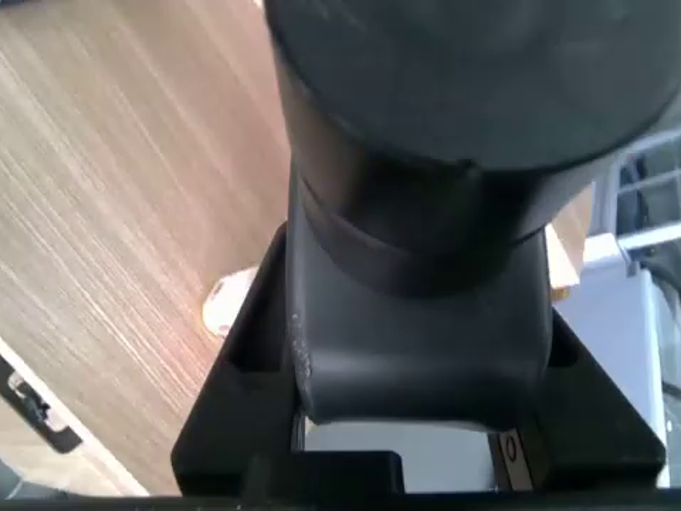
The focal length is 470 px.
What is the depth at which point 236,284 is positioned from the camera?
1.334 ft

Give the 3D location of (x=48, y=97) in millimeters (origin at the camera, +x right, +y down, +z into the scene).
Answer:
(-251, -136, 394)

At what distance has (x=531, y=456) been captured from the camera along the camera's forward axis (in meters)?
0.073

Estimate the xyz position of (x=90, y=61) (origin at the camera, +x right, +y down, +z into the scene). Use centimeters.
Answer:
(-23.4, -18.1, 42.8)

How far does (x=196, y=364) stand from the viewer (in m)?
0.440

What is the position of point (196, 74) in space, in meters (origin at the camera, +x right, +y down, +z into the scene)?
(-0.162, -0.203, 0.516)

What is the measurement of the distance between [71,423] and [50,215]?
0.167 metres

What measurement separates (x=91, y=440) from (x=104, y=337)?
81 mm

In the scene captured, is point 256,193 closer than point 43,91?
No

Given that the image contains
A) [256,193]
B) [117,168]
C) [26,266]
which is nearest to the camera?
[26,266]

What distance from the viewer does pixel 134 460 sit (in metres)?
0.381

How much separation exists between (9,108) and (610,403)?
451mm

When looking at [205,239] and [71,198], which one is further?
[205,239]

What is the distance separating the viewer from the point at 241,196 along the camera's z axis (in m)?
0.523

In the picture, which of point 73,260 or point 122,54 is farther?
point 122,54

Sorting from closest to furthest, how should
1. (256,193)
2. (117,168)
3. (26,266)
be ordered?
(26,266)
(117,168)
(256,193)

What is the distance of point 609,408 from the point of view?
0.076 meters

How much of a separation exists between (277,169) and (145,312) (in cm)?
24.4

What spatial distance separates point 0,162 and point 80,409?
203mm

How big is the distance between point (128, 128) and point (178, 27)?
152 mm

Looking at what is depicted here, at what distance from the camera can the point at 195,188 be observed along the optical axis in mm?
481

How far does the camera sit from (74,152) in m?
0.399

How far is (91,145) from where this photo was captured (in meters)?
0.412
